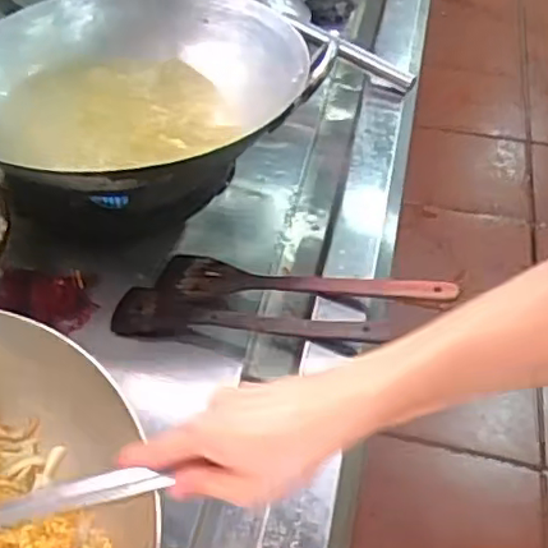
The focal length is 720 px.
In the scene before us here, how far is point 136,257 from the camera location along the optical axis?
1039mm

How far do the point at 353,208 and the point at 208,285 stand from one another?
32.7cm

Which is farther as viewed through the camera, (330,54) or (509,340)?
(330,54)

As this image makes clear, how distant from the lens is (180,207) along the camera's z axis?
1.015 metres

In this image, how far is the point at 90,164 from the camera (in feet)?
3.042

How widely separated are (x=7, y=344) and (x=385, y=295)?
0.426 metres

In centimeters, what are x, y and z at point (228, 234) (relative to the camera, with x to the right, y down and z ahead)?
(-7.2, -6.0, 109.3)

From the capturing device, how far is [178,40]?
1.135 metres

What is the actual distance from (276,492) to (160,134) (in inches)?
26.53

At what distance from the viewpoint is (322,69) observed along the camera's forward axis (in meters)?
0.900

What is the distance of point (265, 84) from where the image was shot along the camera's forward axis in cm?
106.3

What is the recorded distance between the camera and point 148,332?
86.0 centimetres

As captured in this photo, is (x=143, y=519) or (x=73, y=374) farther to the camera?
(x=73, y=374)

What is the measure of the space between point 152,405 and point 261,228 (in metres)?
0.383

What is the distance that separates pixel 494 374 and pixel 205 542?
1.274 feet

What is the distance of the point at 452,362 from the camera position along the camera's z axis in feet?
1.370

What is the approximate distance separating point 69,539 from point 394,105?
83.5 cm

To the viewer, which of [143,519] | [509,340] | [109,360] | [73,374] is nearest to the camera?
[509,340]

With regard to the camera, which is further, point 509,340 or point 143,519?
point 143,519

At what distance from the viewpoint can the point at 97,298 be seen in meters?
0.895

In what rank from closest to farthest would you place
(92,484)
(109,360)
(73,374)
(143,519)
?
(92,484) < (143,519) < (73,374) < (109,360)

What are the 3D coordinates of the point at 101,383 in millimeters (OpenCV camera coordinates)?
(-156, 99, 641)

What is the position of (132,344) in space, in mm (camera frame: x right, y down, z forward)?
(-172, 85, 859)
